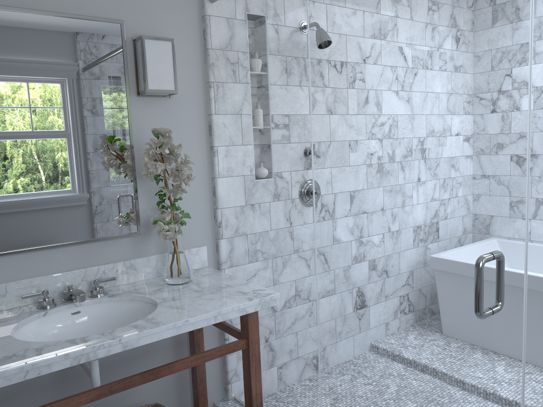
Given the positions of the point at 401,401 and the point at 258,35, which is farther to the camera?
the point at 258,35

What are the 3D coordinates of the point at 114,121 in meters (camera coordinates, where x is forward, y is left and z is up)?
(2.11, 0.71, 0.37)

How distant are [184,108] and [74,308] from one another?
1.06 m

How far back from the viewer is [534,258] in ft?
14.8

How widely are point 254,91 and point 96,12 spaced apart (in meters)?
3.56

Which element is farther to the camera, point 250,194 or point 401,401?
point 250,194

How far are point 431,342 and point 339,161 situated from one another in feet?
6.40

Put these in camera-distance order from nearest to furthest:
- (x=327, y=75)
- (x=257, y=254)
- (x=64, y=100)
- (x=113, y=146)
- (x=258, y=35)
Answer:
(x=64, y=100) → (x=113, y=146) → (x=257, y=254) → (x=327, y=75) → (x=258, y=35)

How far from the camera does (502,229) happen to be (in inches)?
190

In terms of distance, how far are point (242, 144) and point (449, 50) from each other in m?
2.70

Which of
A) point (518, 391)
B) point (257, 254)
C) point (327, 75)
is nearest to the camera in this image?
point (518, 391)

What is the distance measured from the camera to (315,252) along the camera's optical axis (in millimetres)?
4398

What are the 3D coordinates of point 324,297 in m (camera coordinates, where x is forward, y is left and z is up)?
(4.32, -0.48, -0.86)

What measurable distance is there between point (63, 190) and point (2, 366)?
2.69ft

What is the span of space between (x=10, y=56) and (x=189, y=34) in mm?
822

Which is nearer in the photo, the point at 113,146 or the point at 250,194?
the point at 113,146

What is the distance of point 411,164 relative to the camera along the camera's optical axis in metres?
4.97

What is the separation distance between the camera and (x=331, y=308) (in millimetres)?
4280

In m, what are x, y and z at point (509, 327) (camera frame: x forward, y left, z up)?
(3.82, -1.93, -1.01)

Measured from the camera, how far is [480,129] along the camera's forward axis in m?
5.31

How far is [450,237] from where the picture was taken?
191 inches

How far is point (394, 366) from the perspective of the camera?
3.89 m

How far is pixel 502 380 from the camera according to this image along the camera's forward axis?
11.4 ft
